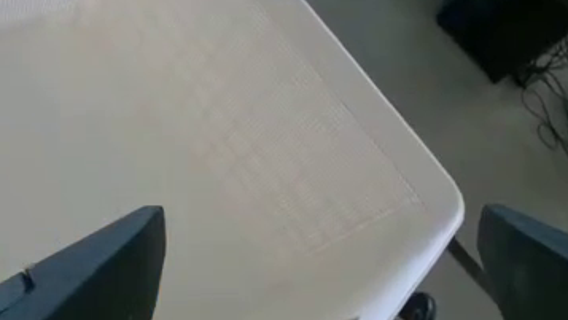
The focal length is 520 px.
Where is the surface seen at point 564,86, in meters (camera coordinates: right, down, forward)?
(1.600, -0.418, 2.920)

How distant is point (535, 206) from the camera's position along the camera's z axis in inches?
93.85

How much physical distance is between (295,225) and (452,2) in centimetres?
252.2

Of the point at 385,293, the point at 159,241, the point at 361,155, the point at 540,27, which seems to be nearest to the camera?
the point at 159,241

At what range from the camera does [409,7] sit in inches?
106.10

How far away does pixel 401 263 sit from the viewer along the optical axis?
34.0cm

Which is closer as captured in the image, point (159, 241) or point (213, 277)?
point (159, 241)

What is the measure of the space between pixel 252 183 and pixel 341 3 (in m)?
2.116

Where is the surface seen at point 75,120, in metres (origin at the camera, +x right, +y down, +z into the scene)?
(-0.181, -0.035, 0.449)

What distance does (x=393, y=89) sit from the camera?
2.287m

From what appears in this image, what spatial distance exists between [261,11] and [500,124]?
245.0cm

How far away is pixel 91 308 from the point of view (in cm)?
7.3

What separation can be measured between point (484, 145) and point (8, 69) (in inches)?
90.79

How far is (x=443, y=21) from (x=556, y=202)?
108.7 centimetres

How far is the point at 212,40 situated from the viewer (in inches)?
16.55

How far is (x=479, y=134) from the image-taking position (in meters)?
2.441

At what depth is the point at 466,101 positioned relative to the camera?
253.2 cm

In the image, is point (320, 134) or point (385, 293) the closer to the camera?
point (385, 293)

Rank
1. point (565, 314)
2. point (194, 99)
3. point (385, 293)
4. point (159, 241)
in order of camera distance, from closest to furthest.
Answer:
point (565, 314) < point (159, 241) < point (385, 293) < point (194, 99)

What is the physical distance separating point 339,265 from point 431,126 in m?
1.980

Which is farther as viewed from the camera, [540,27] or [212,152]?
[540,27]

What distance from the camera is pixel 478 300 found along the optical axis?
6.345 feet

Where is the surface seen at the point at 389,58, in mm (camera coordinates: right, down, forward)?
(486, -471, 2384)
